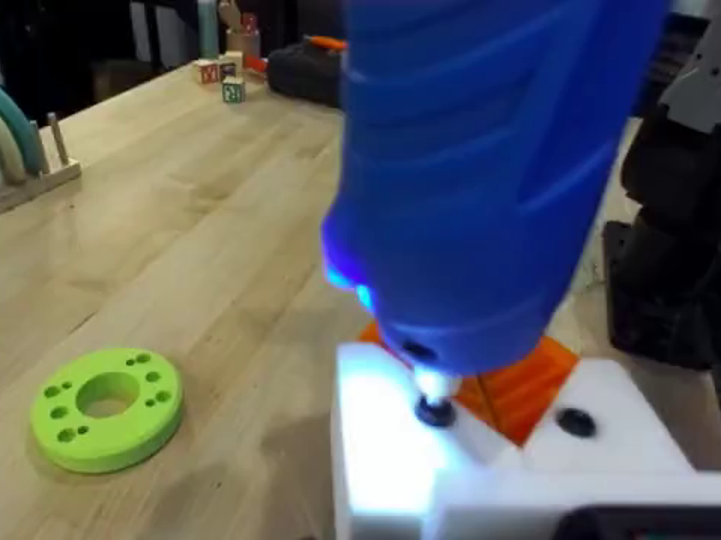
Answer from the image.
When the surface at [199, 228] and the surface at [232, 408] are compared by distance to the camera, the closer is the surface at [232, 408].
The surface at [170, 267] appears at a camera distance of 47.3 cm.
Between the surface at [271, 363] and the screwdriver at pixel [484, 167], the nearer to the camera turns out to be the screwdriver at pixel [484, 167].
